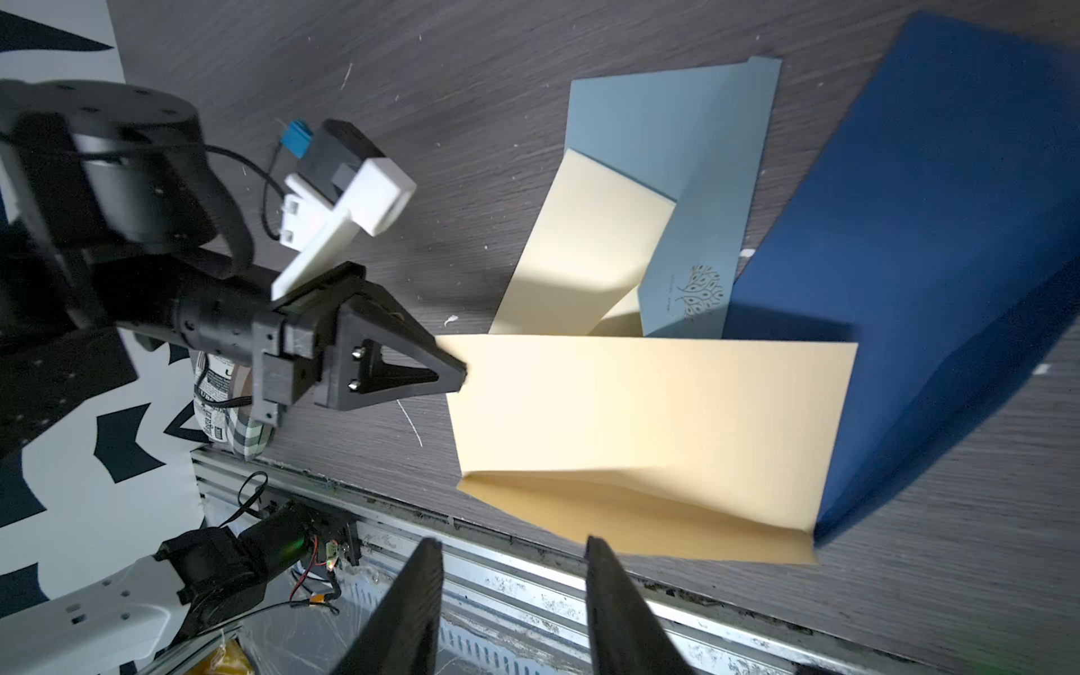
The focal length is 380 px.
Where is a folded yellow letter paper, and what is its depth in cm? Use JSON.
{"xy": [643, 420], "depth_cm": 21.3}
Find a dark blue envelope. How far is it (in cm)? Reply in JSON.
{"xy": [935, 234], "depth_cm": 16.6}
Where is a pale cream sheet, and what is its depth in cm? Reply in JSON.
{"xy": [590, 251], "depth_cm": 24.3}
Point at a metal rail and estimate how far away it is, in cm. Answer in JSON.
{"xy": [526, 579], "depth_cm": 32.4}
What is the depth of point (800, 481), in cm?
19.9
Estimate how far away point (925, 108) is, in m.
0.161
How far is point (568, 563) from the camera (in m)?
0.304
